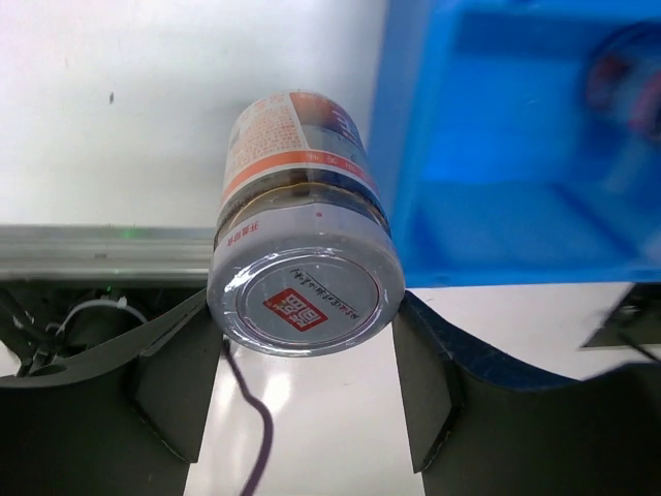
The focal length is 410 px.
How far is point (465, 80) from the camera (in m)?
0.272
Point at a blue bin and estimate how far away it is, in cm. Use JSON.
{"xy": [510, 186], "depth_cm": 32.5}
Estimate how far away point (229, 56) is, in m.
0.249
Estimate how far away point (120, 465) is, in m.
0.075
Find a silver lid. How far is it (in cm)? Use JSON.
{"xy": [306, 278], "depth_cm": 11.5}
